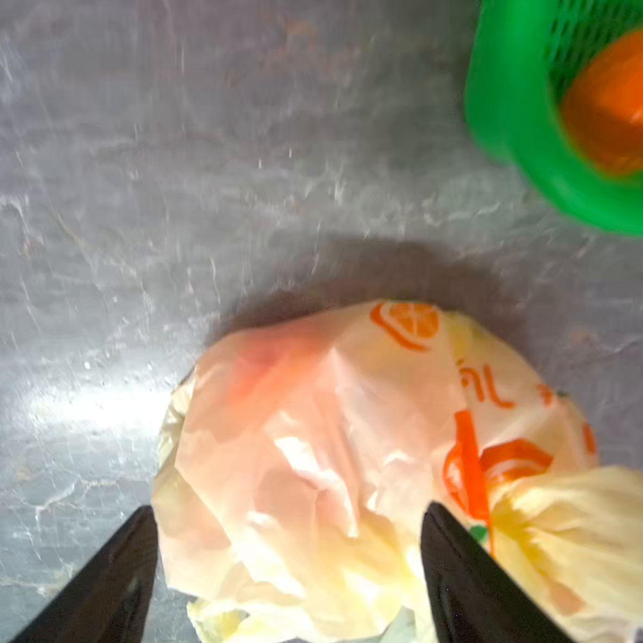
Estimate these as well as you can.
gripper-frame offset to the orange seen at <635, 101>?
Right: 6.5in, up: 3.7in, forward: 5.2in.
Looking down from my wrist, is the orange-slice drawing seen at <409, 321> off to my left? (yes/no)
No.
fingertips to the orange-slice drawing seen at <409, 321>, forward component along the approach axis only?
4.1in.
